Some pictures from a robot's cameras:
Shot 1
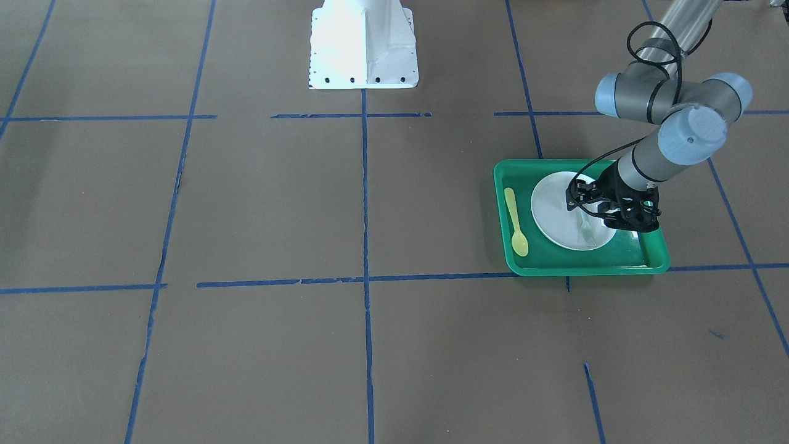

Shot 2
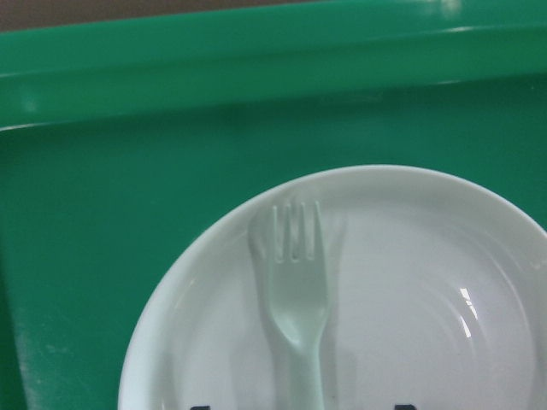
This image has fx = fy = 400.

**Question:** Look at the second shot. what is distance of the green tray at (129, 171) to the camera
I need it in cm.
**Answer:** From the lens, the green tray at (129, 171) is about 15.4 cm away.

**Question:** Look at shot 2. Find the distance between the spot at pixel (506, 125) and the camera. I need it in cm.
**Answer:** In camera coordinates, the spot at pixel (506, 125) has a depth of 16.1 cm.

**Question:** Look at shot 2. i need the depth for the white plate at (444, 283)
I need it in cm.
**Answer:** Measured from the camera, the white plate at (444, 283) is 16.0 cm away.

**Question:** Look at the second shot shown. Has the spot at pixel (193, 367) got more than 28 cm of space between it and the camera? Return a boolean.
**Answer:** False

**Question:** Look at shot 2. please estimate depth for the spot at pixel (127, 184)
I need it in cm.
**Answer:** Along the camera's viewing axis, the spot at pixel (127, 184) is 15.5 cm out.

